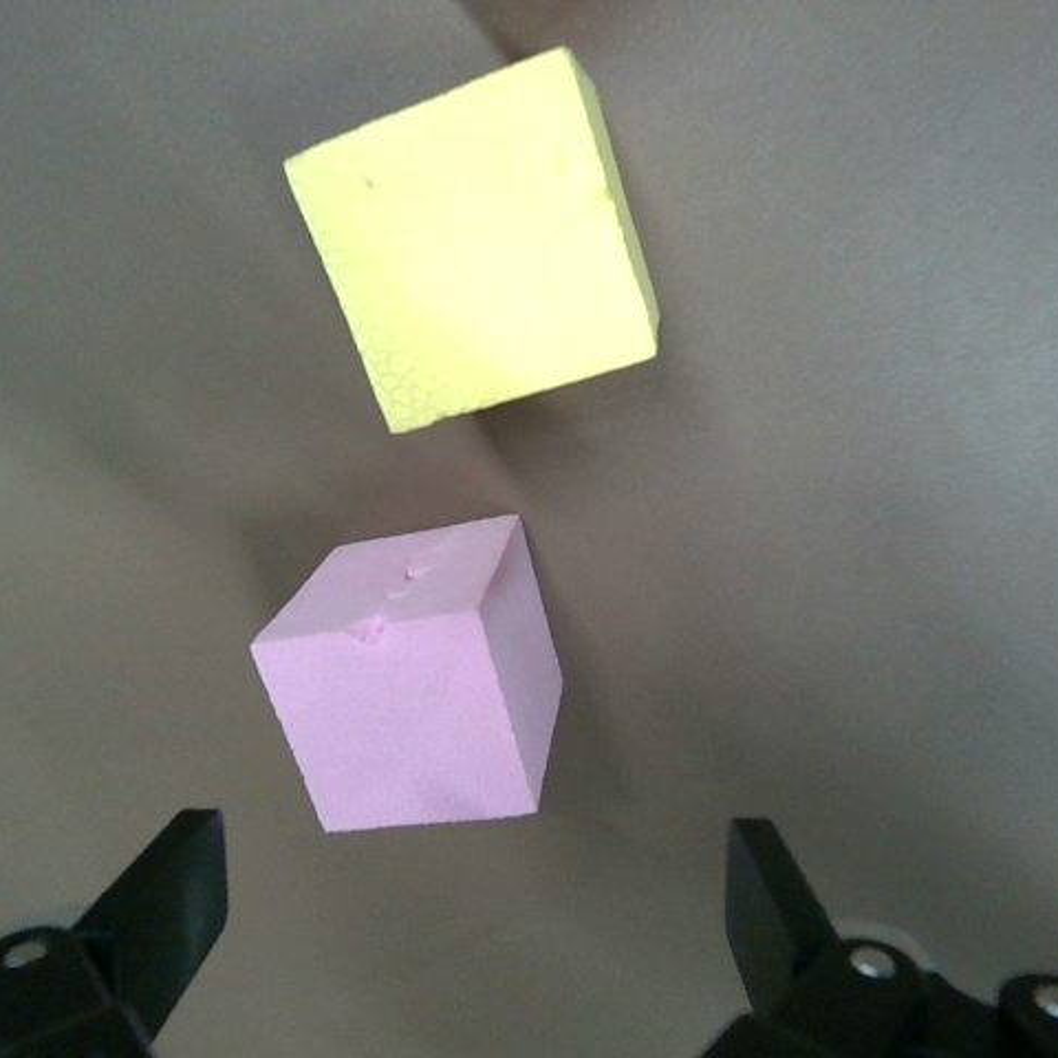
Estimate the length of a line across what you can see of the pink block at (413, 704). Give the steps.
True size ≈ 8.1 cm
Endpoints: (383, 540), (435, 820)
Size in pixels = √((435 − 383)² + (820 − 540)²) = 285 px
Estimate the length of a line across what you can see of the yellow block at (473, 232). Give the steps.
True size ≈ 5.8 cm
Endpoints: (429, 99), (528, 394)
Size in pixels = √((528 − 429)² + (394 − 99)²) = 311 px
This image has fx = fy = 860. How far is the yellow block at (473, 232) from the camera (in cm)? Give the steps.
Distance = focal length × true size / size in pixels = 860 × 5.8 / 311 = 16.0 cm
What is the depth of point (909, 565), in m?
0.24
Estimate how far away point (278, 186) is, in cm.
22.7
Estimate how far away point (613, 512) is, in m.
0.25
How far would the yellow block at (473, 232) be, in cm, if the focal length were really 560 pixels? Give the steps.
Distance = focal length × true size / size in pixels = 560 × 5.8 / 311 = 10.4 cm
